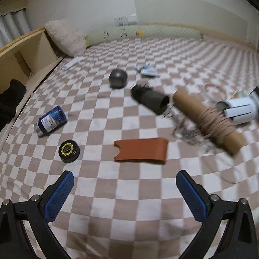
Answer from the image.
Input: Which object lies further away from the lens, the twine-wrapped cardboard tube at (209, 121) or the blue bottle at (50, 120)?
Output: The blue bottle, I'd say.
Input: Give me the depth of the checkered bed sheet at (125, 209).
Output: 0.17 m.
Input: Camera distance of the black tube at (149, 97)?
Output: The depth is 0.28 m.
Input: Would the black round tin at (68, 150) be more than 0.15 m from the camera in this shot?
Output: yes
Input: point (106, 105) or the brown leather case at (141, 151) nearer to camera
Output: The brown leather case at (141, 151) is closest.
